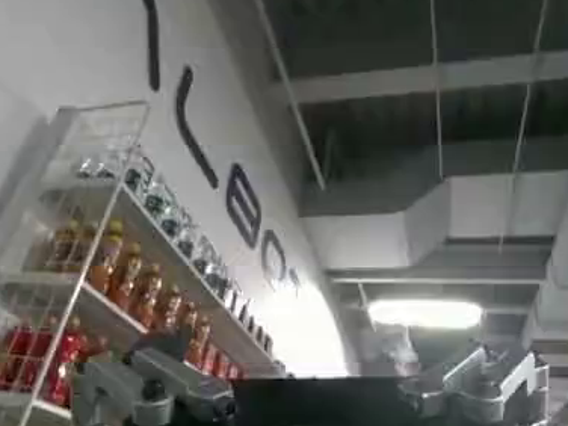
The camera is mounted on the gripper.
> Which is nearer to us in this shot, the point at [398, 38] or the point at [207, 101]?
The point at [207, 101]
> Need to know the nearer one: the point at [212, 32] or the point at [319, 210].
The point at [212, 32]
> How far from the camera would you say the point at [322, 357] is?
47.0 centimeters
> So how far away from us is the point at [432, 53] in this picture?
31.9 centimeters
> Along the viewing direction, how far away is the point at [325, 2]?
37.7 centimeters
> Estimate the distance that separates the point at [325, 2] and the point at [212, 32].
12.9 centimeters
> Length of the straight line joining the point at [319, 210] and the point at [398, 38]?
14.5 centimeters
